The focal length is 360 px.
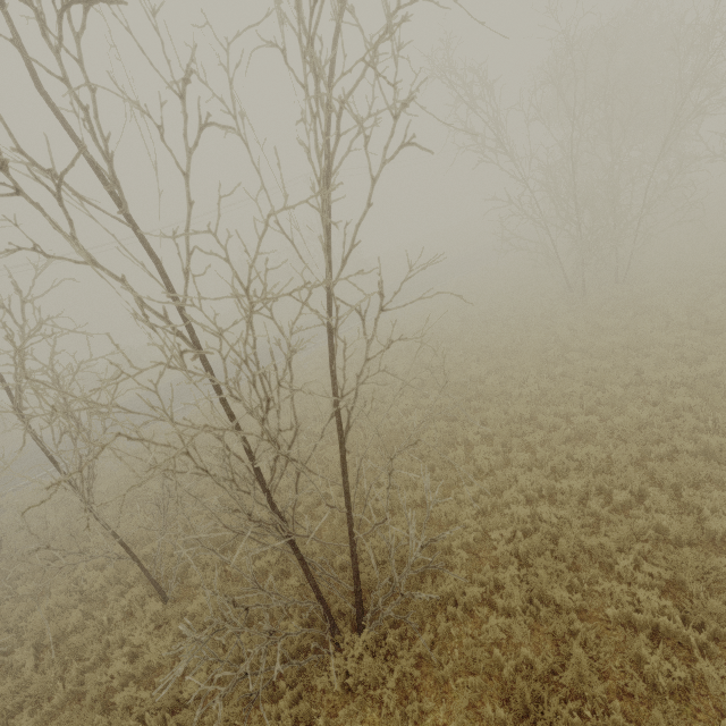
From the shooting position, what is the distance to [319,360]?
2030 cm

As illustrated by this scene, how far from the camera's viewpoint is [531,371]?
12734 millimetres

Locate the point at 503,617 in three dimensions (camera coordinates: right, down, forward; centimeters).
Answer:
(240, 436, 621)

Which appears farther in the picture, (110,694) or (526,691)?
(110,694)

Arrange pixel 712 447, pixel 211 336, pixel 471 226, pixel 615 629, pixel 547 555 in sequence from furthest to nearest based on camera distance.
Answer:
pixel 471 226 → pixel 211 336 → pixel 712 447 → pixel 547 555 → pixel 615 629

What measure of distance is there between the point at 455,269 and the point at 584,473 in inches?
1041

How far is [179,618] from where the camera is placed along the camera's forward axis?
315 inches

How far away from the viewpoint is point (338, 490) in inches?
417

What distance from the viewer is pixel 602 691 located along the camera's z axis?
512cm

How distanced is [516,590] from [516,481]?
3209 mm

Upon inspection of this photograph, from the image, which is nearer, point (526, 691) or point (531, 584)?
point (526, 691)

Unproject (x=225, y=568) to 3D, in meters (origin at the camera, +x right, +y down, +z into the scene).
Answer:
(-3.60, 5.37, 9.47)

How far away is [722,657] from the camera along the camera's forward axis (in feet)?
17.2

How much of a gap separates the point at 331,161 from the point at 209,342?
112ft

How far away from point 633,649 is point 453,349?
12.8 meters

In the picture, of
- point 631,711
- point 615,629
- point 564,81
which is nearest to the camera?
point 631,711

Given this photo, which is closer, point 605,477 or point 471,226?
point 605,477

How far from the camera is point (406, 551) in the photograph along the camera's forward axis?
8344 millimetres

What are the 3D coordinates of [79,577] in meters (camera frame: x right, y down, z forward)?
(-8.06, 6.13, 10.34)

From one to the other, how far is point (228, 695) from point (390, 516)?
4604mm

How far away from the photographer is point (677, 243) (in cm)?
2094

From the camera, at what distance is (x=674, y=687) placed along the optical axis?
16.6 feet
